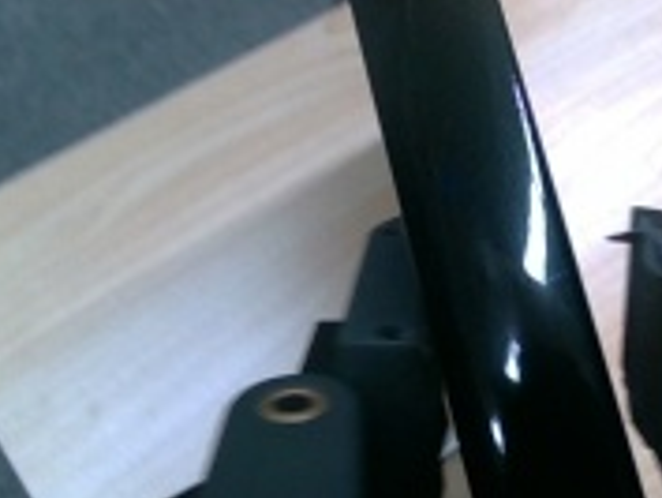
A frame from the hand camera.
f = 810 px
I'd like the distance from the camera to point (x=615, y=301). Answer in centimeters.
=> 35.1 centimeters
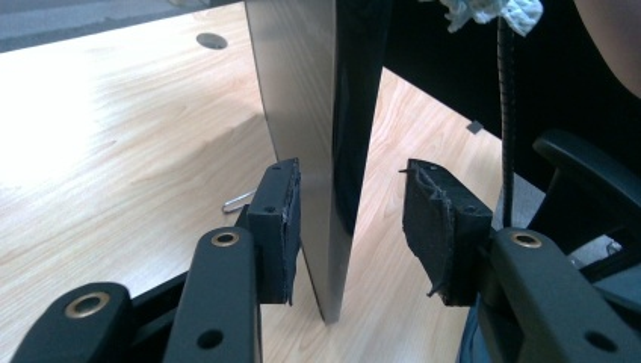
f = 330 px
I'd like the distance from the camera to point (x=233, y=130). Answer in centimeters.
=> 41.7 centimeters
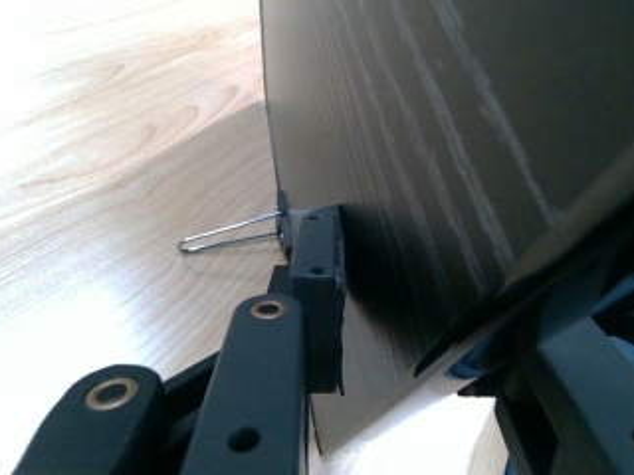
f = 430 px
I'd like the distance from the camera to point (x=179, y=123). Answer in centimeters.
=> 33.9 centimeters
